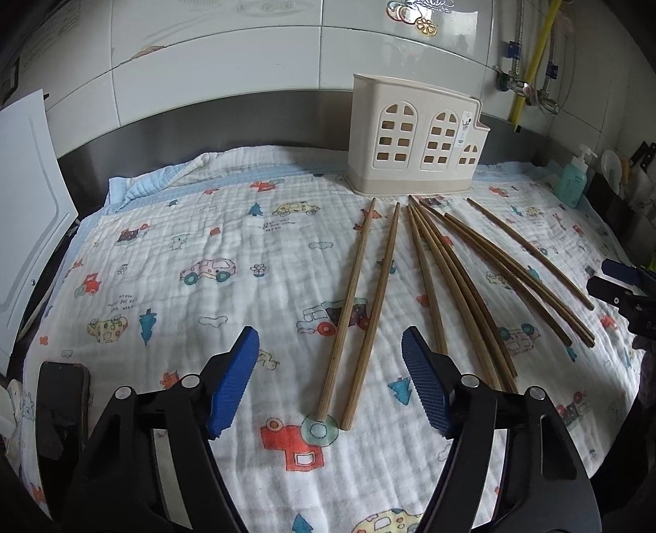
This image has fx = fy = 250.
camera to pixel [154, 313] distance pls
[cm]

16.2

Which one's further back, pixel [254, 166] or pixel [493, 113]?

pixel [493, 113]

How far would I have to move to get from pixel [493, 113] to pixel [442, 329] in a straight line, in cm?

51.4

What's the front-to-back distance from pixel [197, 345] to pixel [217, 206], relative to the camera, in cm?

11.6

Can you tell if pixel [295, 150] is more than 70 cm away from the camera?

no

